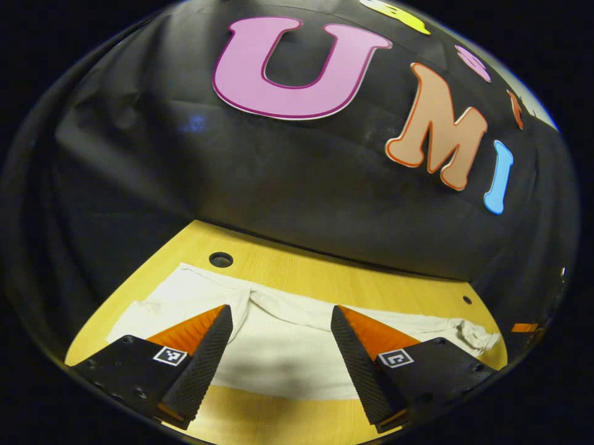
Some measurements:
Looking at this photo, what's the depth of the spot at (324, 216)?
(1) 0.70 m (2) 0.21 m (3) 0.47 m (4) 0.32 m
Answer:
(4) 0.32 m
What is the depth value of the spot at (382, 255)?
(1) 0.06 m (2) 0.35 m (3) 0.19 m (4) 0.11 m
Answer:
(2) 0.35 m
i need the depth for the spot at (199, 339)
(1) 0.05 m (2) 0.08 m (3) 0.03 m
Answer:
(2) 0.08 m
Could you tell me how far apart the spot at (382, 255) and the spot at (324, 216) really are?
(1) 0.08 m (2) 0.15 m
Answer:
(2) 0.15 m
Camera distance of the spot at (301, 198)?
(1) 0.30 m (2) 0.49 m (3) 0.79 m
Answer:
(1) 0.30 m
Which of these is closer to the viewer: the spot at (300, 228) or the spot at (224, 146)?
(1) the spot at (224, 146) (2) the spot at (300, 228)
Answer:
(1) the spot at (224, 146)
